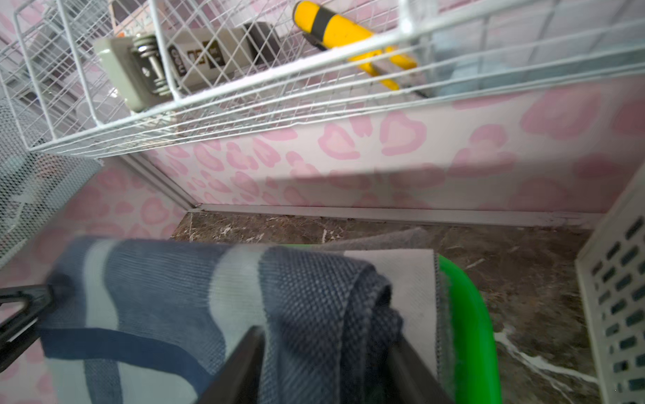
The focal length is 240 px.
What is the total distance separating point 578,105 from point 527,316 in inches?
7.59

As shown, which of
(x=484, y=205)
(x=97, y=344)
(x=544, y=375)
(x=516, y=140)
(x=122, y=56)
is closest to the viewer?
(x=122, y=56)

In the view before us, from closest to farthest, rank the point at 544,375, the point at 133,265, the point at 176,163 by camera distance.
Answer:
the point at 133,265, the point at 544,375, the point at 176,163

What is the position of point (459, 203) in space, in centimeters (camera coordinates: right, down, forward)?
(20.0, 0.3, 34.7)

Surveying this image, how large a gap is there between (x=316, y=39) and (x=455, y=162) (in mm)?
232

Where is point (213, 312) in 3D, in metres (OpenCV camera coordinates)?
(-0.058, 0.054, 0.122)

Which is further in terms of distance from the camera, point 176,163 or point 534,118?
point 176,163

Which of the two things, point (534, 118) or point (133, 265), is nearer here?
point (133, 265)

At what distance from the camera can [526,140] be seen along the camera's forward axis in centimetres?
25.1

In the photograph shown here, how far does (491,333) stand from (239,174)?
0.471m

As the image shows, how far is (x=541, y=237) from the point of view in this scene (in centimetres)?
27.8

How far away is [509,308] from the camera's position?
25.4 centimetres

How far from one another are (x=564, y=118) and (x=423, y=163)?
13.3 centimetres

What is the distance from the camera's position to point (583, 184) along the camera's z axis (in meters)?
0.265

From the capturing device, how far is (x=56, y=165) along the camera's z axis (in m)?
0.415

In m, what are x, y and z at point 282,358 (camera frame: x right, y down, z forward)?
(-0.015, 0.055, 0.087)

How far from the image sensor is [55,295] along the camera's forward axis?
0.630ft

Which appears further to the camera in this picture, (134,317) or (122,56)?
(134,317)

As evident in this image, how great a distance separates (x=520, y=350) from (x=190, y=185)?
71.6 cm

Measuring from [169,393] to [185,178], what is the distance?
0.553 m

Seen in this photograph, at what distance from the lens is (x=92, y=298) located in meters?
0.179

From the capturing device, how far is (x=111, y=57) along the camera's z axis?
11.2 centimetres

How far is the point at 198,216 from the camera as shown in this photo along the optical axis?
25.26 inches
